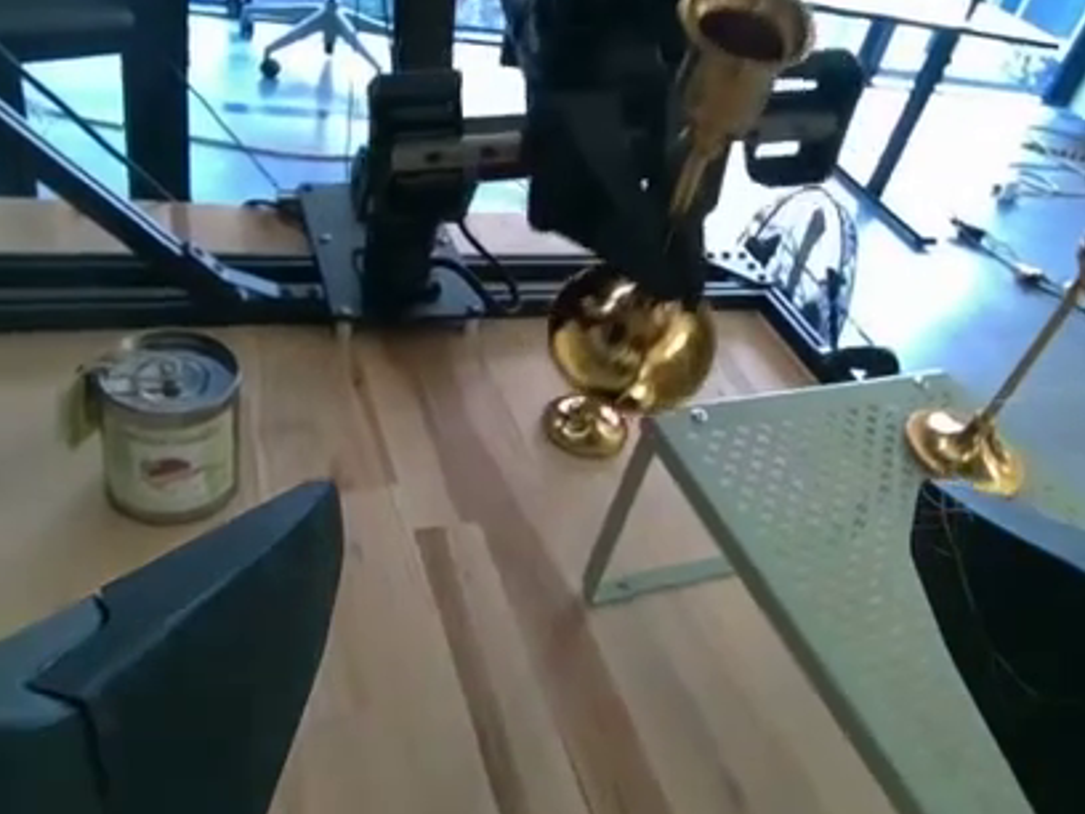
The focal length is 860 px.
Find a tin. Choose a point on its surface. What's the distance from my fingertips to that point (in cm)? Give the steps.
Where the fingertips would meet: at (648, 509), depth: about 10.9 cm
Tin: at (166, 387), depth: about 47.8 cm
Ahead = object depth - fingertip depth = 47.8 - 10.9 = 36.9 cm
Right of the fingertips: about -23.3 cm
Down from the fingertips: about -0.5 cm
Straight-line distance = sqrt(ahead^2 + right^2 + down^2) = sqrt(36.9^2 + (-23.3)^2 + (-0.5)^2) = 43.6 cm
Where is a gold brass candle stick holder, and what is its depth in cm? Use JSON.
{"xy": [958, 445], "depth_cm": 46.7}
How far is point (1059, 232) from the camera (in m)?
3.681
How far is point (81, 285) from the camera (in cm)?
64.5
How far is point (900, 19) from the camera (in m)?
2.598
